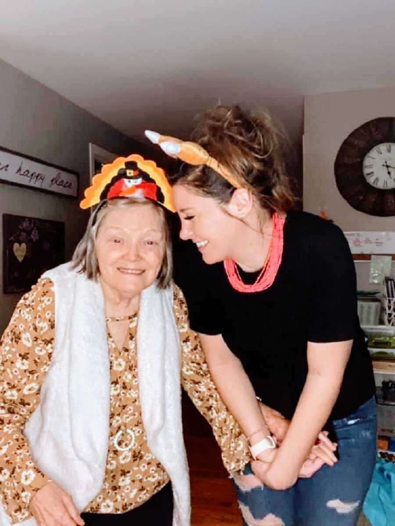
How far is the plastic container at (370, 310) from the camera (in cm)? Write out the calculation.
Endpoints: (368, 298), (368, 326)
True size ~ 15.1 cm
Size in the image = 326 - 298 = 28 px
Focal length ~ 490 px
Distance from the camera = focal length * true size / size in the image = 490 * 15.1 / 28 = 264.2 cm
